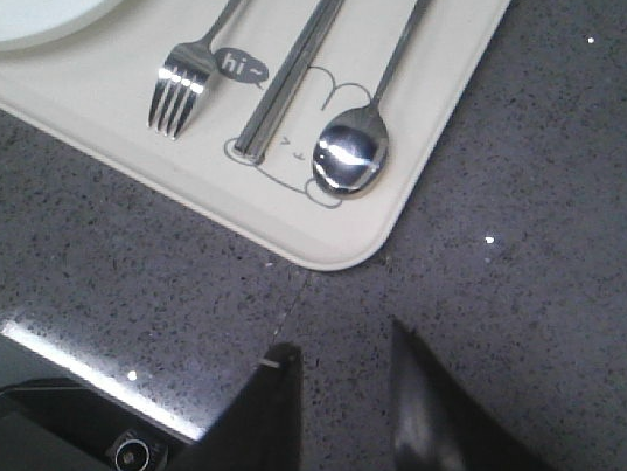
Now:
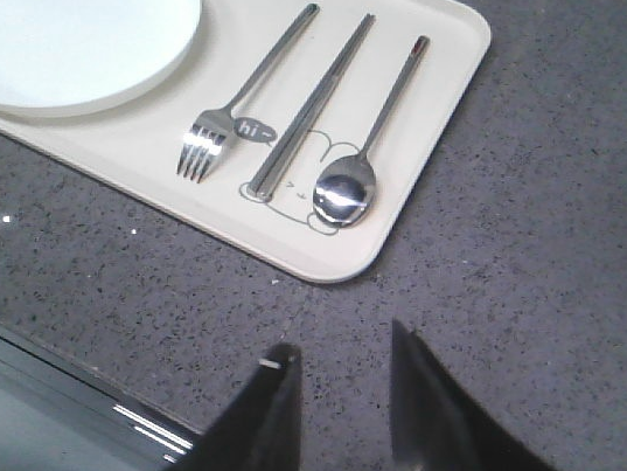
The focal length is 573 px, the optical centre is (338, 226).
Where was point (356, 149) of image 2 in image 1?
[366, 93]
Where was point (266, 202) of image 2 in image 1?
[257, 165]
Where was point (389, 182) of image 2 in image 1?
[405, 137]
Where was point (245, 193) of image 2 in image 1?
[231, 153]
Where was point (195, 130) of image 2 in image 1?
[168, 69]
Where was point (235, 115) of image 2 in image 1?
[216, 46]
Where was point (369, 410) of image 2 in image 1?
[373, 418]
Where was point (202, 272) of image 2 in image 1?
[184, 253]
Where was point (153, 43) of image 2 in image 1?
out of view
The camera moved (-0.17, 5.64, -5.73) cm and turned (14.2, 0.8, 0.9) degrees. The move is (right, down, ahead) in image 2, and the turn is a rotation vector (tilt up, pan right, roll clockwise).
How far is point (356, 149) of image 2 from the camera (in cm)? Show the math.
Same point in image 1: (366, 93)
Lens distortion: small
Without the rotation = (366, 93) rotated by (-14.2, -0.8, -0.9) degrees = (356, 237)
Disparity in y = 237 - 149 = 88 px
Pixels from centre = 237 - 226 = 11 px
Depth = (focal length · move down - pixels from centre · move ahead) / disparity = (573 · 5.64 - 11 · (-5.73)) / 88 = (3231.72 - (-63.03)) / 88 = 3294.75 / 88 = 37.4 cm
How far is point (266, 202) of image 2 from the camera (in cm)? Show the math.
Same point in image 1: (257, 165)
Lens distortion: small
Without the rotation = (257, 165) rotated by (-14.2, -0.8, -0.9) degrees = (249, 309)
Disparity in y = 309 - 202 = 107 px
Pixels from centre = 309 - 226 = 83 px
Depth = (focal length · move down - pixels from centre · move ahead) / disparity = (573 · 5.64 - 83 · (-5.73)) / 107 = (3231.72 - (-475.59)) / 107 = 3707.31 / 107 = 34.6 cm
